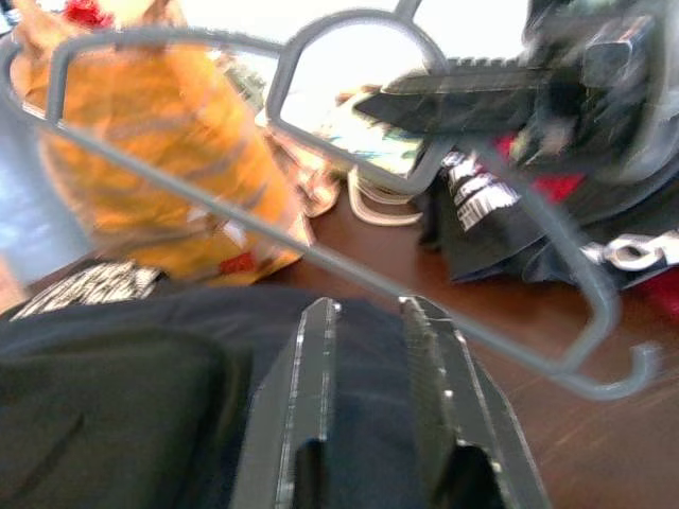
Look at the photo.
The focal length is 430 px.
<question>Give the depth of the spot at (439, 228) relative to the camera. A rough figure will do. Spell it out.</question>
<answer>fifty-one centimetres</answer>
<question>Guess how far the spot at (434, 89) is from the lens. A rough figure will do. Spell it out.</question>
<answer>eighteen centimetres</answer>
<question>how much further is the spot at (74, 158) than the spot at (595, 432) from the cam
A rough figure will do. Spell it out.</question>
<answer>seven centimetres</answer>
